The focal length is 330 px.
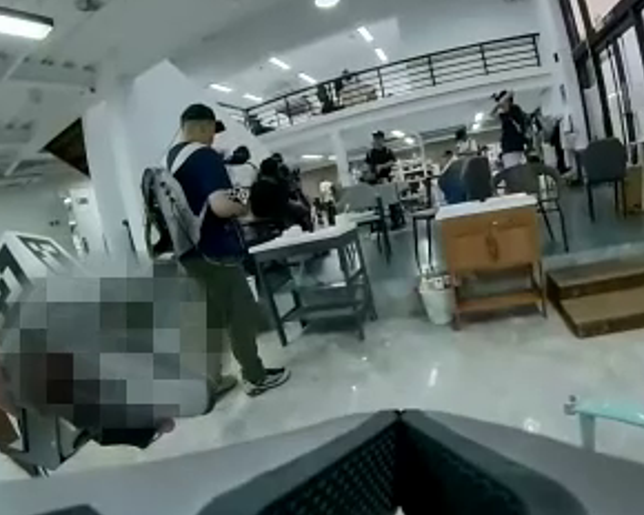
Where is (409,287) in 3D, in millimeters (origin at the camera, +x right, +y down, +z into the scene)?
(693, 247, 2601)

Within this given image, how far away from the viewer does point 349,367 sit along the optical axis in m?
2.072

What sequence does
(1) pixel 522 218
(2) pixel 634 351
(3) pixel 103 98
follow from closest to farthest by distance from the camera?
1. (2) pixel 634 351
2. (1) pixel 522 218
3. (3) pixel 103 98

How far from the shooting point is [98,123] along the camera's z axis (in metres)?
3.790

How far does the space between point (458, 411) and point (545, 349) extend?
647 mm

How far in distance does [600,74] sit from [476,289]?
5.809m

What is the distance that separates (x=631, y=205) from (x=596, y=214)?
41.6cm

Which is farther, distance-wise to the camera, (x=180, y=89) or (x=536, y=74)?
(x=536, y=74)

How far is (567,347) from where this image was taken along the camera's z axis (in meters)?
1.451

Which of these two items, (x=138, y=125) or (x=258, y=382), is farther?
(x=138, y=125)

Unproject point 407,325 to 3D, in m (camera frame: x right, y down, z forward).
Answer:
(0.630, 0.518, 2.431)

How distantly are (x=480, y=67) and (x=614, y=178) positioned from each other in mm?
4321

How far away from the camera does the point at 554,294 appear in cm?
187.6

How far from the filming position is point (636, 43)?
2.971 meters

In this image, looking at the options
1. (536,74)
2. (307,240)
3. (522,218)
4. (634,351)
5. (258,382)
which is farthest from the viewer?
(536,74)

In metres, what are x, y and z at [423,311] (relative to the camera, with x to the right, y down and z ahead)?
(0.793, 0.444, 2.561)

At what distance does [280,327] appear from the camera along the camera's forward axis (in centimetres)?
270.2

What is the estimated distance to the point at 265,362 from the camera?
2.477 metres

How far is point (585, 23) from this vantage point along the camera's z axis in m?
4.173

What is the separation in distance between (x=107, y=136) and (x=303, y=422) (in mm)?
4043

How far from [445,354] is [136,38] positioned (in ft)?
12.665

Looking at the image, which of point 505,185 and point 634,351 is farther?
point 505,185

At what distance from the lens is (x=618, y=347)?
125.3cm
